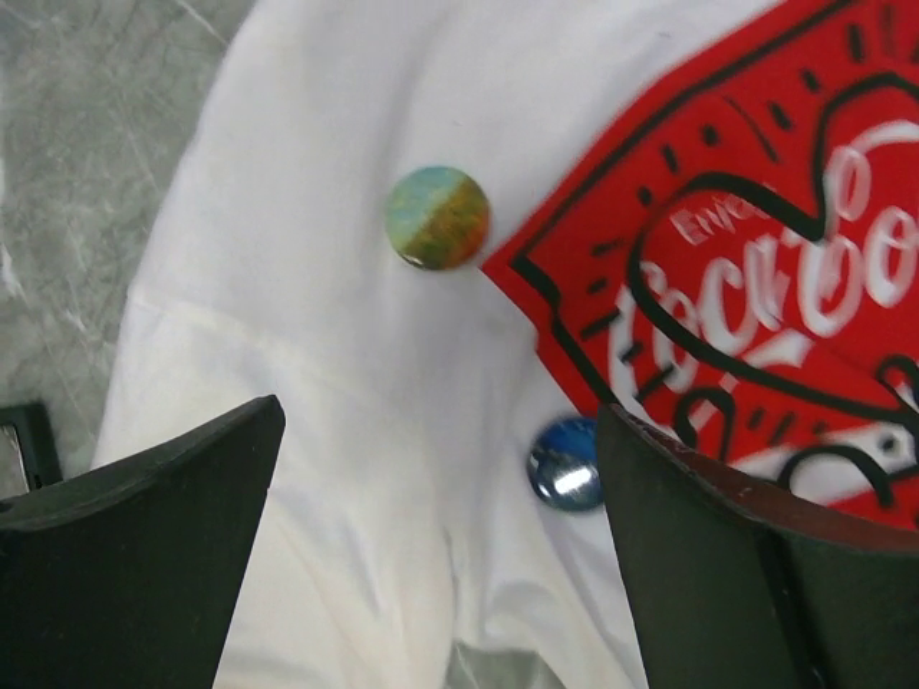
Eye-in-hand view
**Is the white cloth at (407,538) at a distance of less than 8 inches from the tips of the gripper fingers? Write 1 for yes and 0 for no.**
1

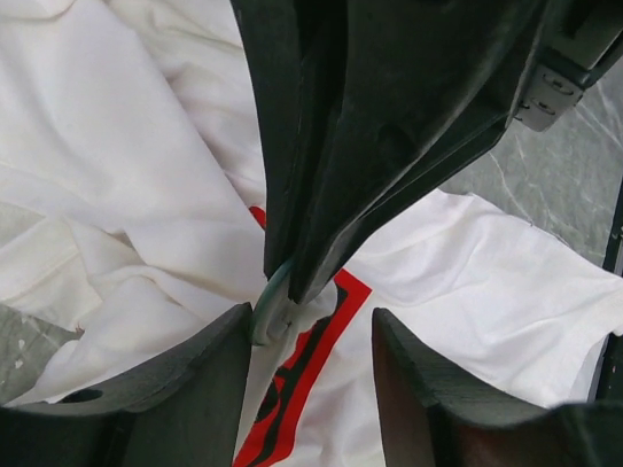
**Is the white cloth at (113,152) at a distance of less than 20 inches from the tips of the gripper fingers? Write 1 for yes and 0 for no.**
1

